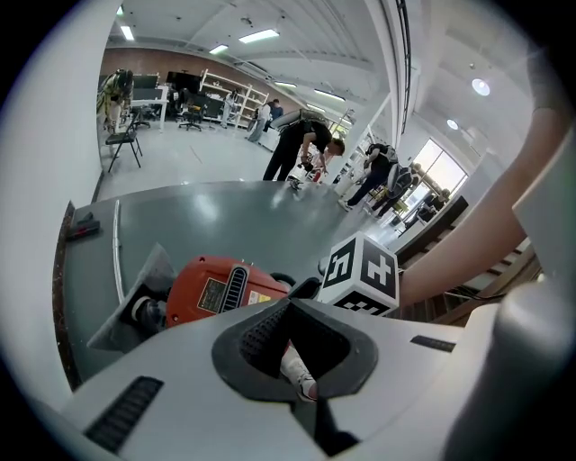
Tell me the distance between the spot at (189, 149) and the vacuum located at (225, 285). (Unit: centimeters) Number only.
303.9
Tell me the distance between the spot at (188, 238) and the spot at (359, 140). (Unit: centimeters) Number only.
320.8
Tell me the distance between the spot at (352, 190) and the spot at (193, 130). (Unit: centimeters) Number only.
461.8
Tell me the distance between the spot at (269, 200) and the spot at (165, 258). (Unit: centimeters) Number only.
116.3
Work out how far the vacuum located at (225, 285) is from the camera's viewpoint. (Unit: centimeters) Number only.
23.6
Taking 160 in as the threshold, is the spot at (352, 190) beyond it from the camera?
nope
